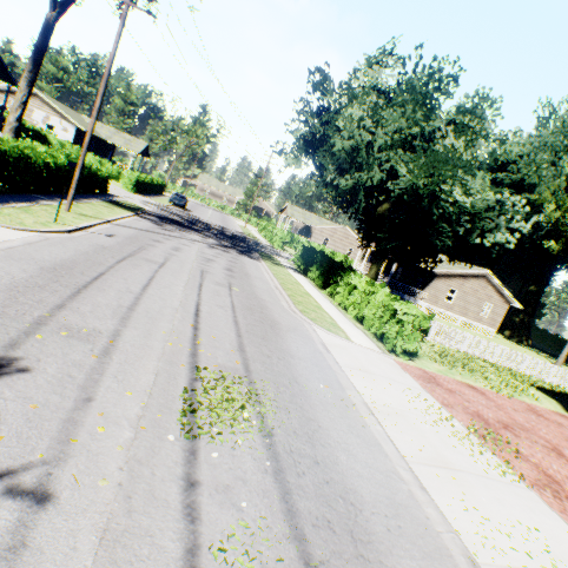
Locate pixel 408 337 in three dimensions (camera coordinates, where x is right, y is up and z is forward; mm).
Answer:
(4971, -2149, 14622)

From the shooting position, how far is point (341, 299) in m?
21.6

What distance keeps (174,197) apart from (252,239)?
11132 millimetres

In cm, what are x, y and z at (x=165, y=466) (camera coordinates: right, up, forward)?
(-142, -222, 463)

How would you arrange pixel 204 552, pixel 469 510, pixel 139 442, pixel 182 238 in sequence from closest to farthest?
pixel 204 552 < pixel 139 442 < pixel 469 510 < pixel 182 238

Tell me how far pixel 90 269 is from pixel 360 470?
9003mm

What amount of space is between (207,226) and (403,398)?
31.4 metres

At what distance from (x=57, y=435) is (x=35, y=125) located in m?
56.3

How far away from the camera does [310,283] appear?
2583 centimetres

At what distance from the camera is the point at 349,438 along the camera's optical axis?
6.87m

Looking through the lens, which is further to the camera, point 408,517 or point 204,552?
point 408,517

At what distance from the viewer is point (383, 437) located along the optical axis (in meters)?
7.41

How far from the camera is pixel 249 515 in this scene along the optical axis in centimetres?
431

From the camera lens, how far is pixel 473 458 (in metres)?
7.92

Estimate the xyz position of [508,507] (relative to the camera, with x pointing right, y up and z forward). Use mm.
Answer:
(4067, -4047, 6427)

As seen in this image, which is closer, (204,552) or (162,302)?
(204,552)

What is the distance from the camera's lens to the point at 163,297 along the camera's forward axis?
1099 cm

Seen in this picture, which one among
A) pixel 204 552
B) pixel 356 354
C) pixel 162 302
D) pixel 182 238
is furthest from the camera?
pixel 182 238

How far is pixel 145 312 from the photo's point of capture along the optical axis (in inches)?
367

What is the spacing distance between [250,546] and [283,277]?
1982 centimetres

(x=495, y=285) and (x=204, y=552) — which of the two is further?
(x=495, y=285)

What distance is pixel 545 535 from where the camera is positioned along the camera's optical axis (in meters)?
5.98

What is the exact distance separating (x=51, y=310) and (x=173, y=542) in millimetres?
5576
